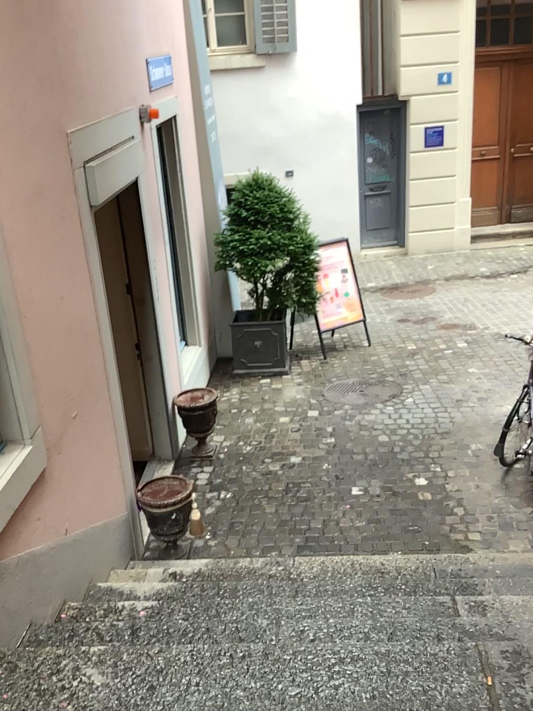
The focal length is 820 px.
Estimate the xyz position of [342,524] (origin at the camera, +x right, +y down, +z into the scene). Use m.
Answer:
(0.46, 1.03, 4.95)

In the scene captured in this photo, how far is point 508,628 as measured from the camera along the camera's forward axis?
2962 millimetres

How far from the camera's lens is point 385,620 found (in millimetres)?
3193

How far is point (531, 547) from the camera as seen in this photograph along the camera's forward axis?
4.48 metres

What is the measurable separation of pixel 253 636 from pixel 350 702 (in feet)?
2.22

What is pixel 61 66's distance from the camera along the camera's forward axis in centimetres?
412

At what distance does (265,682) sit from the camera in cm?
267

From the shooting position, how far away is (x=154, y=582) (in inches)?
160

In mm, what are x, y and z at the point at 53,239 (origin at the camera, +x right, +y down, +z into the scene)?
(-973, -529, 3807)

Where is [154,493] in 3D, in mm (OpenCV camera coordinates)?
(-673, 829, 4905)

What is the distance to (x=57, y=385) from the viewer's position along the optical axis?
12.4 ft

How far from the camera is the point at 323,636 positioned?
10.1ft

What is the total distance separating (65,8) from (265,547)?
3050mm

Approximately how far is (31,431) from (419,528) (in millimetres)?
2455

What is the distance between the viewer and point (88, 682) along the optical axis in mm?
2715
